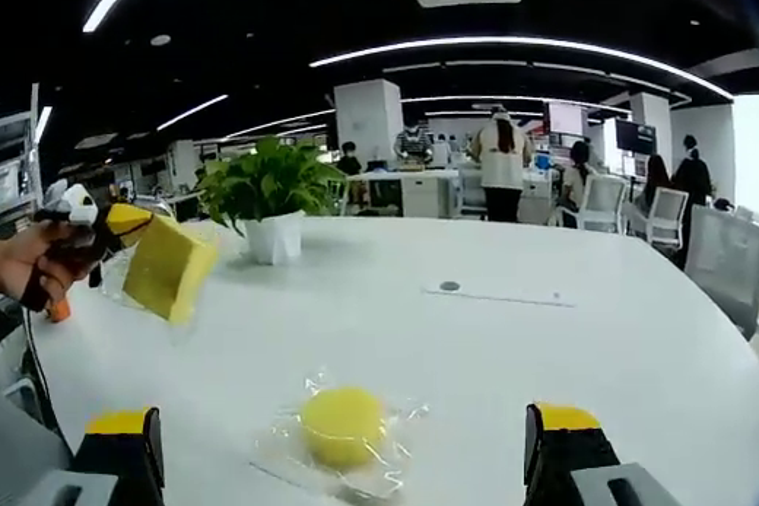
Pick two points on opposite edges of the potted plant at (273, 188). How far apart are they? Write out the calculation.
Actual size ≈ 28.7 cm
Endpoints: (235, 228), (314, 147)
Apparent size = √((314 - 235)² + (228 - 147)²) = 113 px
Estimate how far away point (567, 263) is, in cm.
60.1
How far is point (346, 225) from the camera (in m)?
1.113
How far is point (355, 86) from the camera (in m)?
5.090
